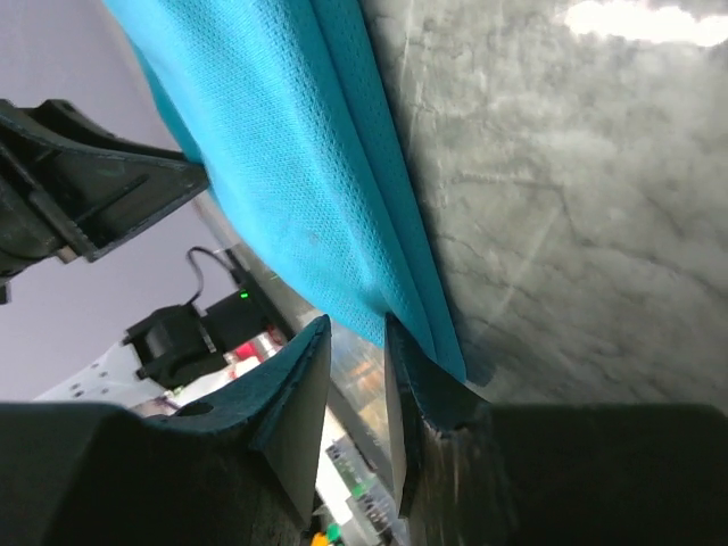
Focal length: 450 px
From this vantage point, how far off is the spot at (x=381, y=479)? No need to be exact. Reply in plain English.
41cm.
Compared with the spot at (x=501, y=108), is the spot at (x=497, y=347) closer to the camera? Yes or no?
no
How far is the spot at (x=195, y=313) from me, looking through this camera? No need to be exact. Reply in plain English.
I'd estimate 52cm.
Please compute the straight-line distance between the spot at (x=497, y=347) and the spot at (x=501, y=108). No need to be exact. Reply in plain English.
Close to 6cm.
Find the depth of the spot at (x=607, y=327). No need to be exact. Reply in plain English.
I'd estimate 7cm.
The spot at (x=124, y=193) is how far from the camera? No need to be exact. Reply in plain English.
Maybe 27cm.
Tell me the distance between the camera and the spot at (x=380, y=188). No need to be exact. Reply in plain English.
Somewhere near 10cm.
